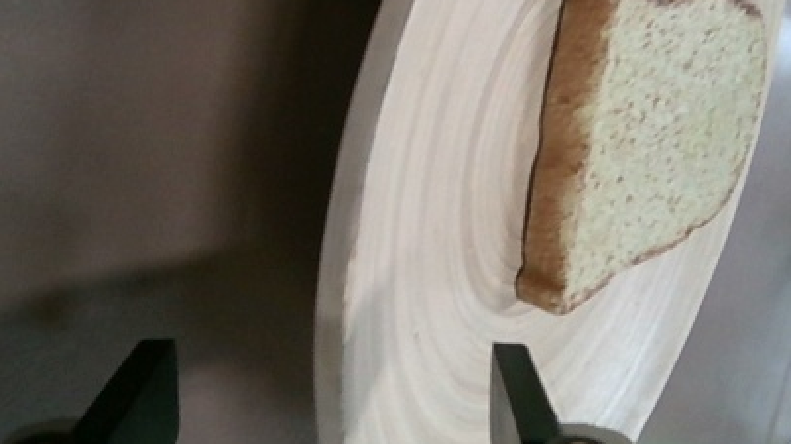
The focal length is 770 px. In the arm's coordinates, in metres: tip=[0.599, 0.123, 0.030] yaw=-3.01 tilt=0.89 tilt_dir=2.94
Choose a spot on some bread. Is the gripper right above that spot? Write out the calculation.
Bread: at (660, 63)
Where the gripper would land: (332, 404)
Offset right in the picture ~ 0.174 m
Offset up in the picture ~ 0.036 m
Picture right, in the arm's axes = (cos(yaw), sin(yaw)) = (cos(-3.01), sin(-3.01)) = (-0.991, -0.131)
Picture up, in the arm's axes = (-sin(yaw), cos(yaw)) = (0.131, -0.991)
Move = offset right * picture right + offset up * picture up = 0.174 * (-0.991, -0.131) + 0.036 * (0.131, -0.991) = (-0.168, -0.058) m
Goal = tip + move = (0.599, 0.123) + (-0.168, -0.058) = (0.431, 0.065) m
Length of the move = sqrt((-0.168)**2 + (-0.058)**2) = 0.178 m
Lined up (within 0.02 m)? 0.178 >= 0.02, so no
